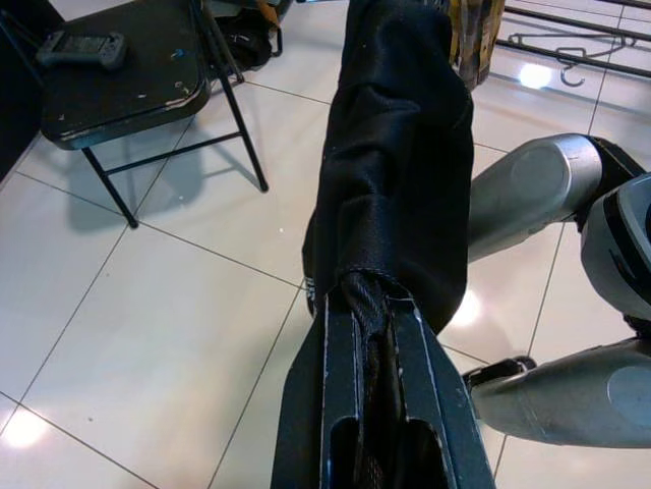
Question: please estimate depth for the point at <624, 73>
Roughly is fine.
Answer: 116 cm

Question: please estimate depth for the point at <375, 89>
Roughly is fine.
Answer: 15 cm

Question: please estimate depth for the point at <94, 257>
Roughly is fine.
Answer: 109 cm

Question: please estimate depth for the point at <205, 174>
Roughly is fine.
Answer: 116 cm

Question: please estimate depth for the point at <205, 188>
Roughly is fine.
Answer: 115 cm

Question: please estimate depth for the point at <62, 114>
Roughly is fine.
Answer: 88 cm

